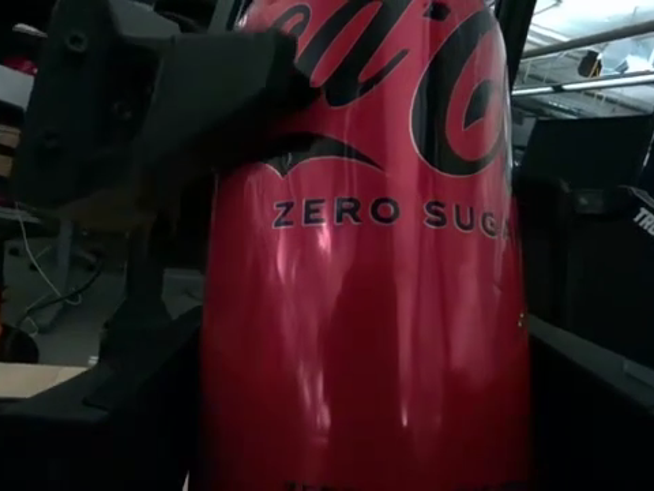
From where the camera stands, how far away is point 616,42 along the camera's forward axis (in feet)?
12.32

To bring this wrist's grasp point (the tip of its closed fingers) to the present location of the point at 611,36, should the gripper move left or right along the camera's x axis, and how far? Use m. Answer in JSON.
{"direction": "right", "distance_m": 2.287}

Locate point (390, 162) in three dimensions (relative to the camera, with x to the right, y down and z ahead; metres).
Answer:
(0.010, -0.013, 0.073)

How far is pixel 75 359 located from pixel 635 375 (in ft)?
7.75

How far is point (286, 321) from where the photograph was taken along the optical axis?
70 millimetres

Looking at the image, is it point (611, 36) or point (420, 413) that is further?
point (611, 36)

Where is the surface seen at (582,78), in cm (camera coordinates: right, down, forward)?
(226.5, -148.2, 397.6)

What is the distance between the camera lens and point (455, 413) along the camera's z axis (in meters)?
0.07

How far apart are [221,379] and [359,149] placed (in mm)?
45

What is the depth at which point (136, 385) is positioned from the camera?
64 millimetres

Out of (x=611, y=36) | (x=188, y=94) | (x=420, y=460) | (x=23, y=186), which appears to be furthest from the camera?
(x=611, y=36)

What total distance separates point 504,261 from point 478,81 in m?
0.03

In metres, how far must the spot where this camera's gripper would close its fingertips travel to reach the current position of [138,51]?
0.09

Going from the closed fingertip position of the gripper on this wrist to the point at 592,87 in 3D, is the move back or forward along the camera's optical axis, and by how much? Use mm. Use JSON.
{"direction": "forward", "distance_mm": 3890}

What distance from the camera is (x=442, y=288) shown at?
0.229ft

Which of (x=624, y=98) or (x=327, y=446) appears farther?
(x=624, y=98)

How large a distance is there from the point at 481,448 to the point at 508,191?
0.04 m

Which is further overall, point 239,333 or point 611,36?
point 611,36

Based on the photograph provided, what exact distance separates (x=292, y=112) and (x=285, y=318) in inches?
1.42

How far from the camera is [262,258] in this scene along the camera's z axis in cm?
7.4

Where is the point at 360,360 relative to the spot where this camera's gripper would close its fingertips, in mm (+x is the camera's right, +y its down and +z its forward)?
(-1, -3, -44)

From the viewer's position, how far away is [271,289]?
7.2cm

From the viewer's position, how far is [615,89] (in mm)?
3939

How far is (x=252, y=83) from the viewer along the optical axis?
0.07 m

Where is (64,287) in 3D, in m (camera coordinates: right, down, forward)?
(-1.645, 0.260, 2.693)

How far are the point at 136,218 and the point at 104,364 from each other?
5.7 cm

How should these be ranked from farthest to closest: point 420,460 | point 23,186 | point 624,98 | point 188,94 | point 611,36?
1. point 624,98
2. point 611,36
3. point 23,186
4. point 188,94
5. point 420,460
